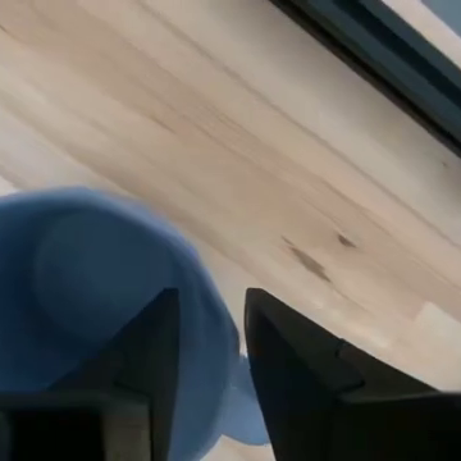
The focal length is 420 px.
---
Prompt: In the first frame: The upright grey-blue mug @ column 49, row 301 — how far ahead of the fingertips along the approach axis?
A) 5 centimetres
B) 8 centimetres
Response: A)

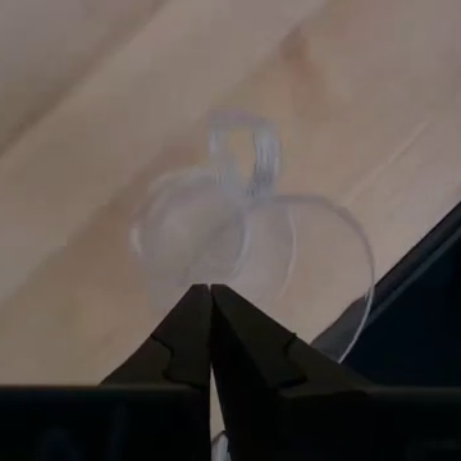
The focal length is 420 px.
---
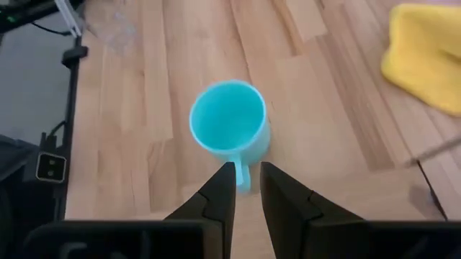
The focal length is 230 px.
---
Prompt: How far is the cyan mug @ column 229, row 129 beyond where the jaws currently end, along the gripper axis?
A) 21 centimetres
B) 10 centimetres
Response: A)

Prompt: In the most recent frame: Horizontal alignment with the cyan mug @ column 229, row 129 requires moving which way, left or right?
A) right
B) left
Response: B)

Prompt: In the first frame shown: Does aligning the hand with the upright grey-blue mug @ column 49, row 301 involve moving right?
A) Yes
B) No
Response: B)

